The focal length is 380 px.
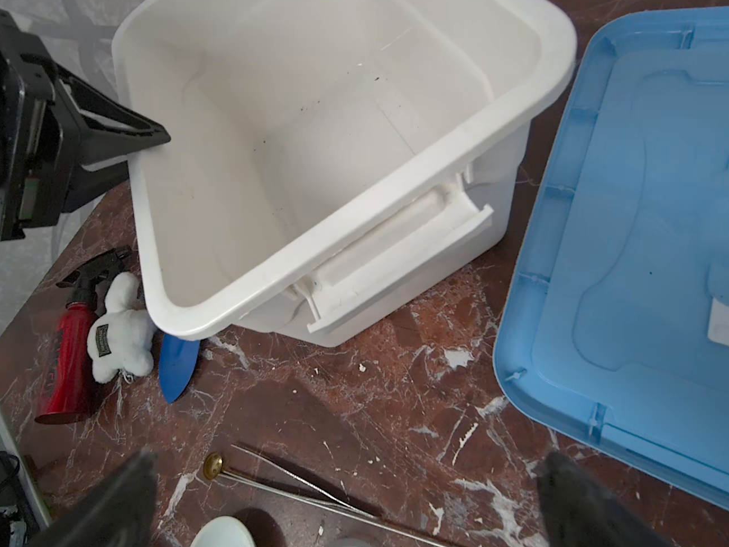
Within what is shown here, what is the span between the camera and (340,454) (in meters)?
0.306

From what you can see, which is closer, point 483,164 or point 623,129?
point 483,164

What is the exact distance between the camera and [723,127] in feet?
0.950

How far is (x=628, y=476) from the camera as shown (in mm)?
248

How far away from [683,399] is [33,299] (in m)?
0.714

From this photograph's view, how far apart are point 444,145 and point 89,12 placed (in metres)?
0.605

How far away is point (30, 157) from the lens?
183 mm

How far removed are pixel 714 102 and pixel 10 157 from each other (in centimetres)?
46.3

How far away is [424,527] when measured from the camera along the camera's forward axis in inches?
10.72

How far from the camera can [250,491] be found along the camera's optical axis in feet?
1.049

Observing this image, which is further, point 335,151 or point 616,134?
point 335,151

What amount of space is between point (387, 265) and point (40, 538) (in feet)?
0.602

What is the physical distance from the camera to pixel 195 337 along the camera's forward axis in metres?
0.182

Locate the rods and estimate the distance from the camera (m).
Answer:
(342, 500), 0.295 m

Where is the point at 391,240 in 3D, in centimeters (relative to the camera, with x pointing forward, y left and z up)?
(21.7, -1.4, 1.8)

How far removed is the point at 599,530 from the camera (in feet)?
0.250

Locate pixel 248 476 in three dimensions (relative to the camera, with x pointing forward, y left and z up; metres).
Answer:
(0.325, 0.099, -0.160)

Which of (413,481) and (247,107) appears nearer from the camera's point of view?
(413,481)
